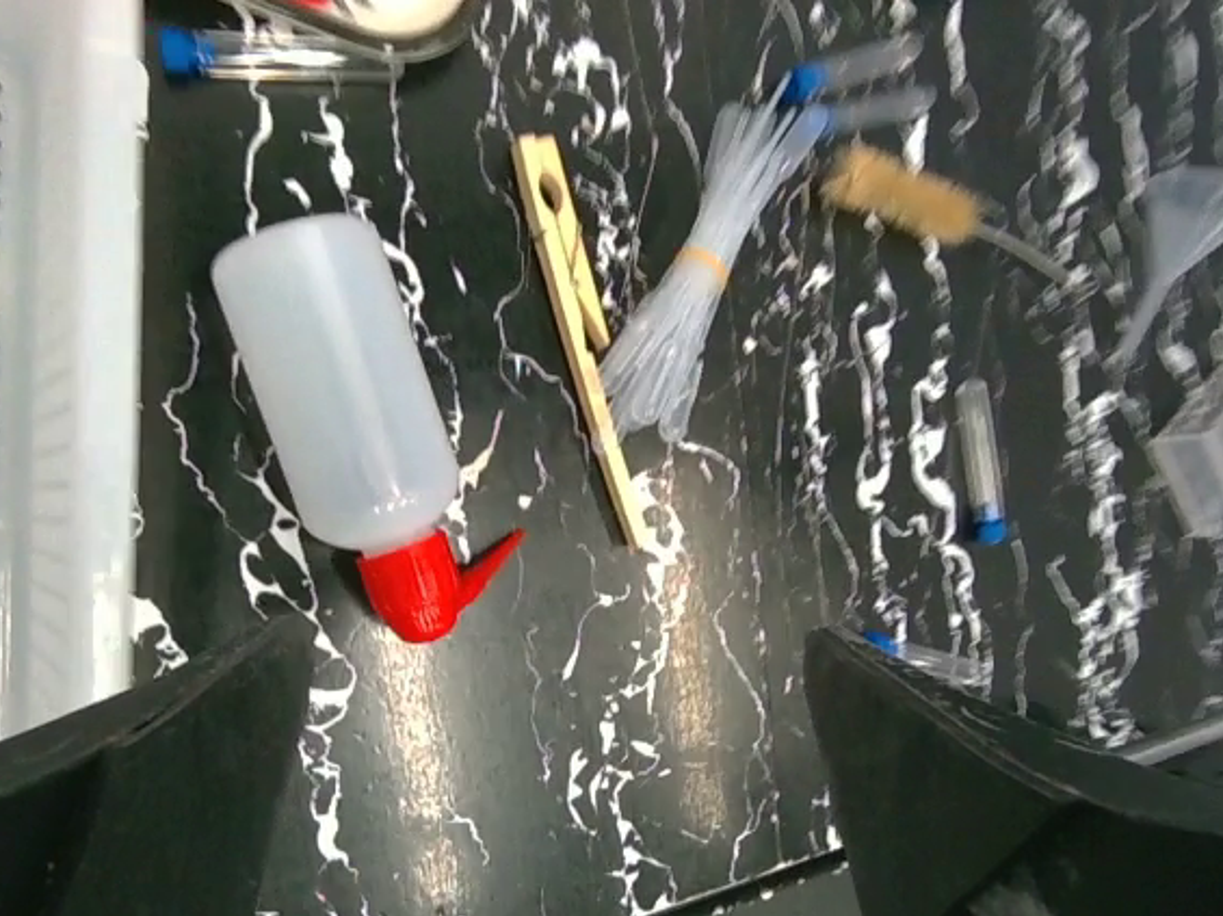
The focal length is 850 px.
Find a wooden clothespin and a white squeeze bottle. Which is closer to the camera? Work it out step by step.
Wooden clothespin: pixel (542, 182), depth ≈ 35.2 cm
White squeeze bottle: pixel (306, 286), depth ≈ 27.4 cm
Comparison: 27.4 < 35.2
Closer to the camera: white squeeze bottle
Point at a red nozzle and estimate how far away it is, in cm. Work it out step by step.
Pixel: (418, 585)
Opposite edges: (435, 533), (460, 611)
Size in the image = √((460 − 435)² + (611 − 533)²) = 82 px
True size ≈ 3.1 cm
Distance from the camera = focal length × true size ÷ size in the image = 850 × 3.1 ÷ 82 = 32.1 cm
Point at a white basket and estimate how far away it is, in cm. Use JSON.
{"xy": [9, 98], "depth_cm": 28.0}
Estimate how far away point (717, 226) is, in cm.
36.4
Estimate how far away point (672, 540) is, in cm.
38.8
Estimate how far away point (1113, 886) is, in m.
0.067
